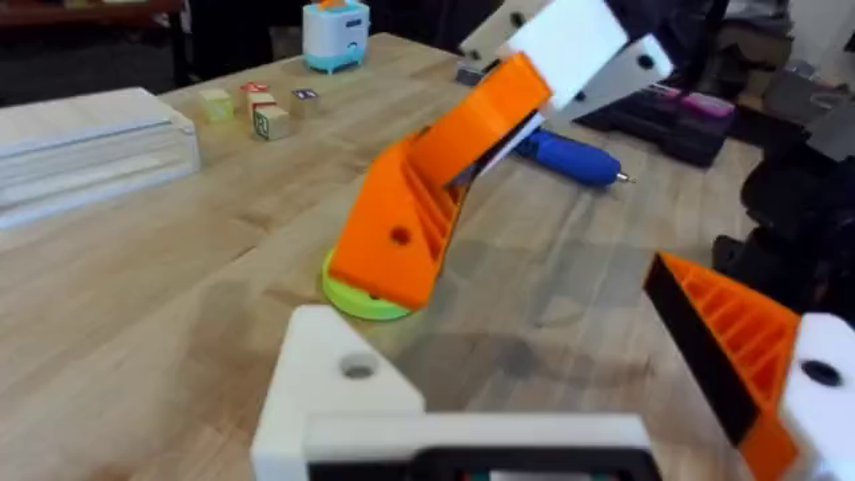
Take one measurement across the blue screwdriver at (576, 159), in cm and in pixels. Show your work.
True span ≈ 4.3 cm
Edge pixels: (569, 177), (583, 144)
Span in the image = √((583 − 569)² + (177 − 144)²) = 36 px
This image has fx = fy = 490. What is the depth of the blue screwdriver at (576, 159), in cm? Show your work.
Distance = focal length × true span ÷ span in the image = 490 × 4.3 ÷ 36 = 58.5 cm
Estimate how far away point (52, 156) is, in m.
0.429
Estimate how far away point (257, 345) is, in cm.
34.5
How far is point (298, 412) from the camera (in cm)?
11.9
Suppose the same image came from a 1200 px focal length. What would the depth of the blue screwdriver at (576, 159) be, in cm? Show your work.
Distance = focal length × true span ÷ span in the image = 1200 × 4.3 ÷ 36 = 143.3 cm
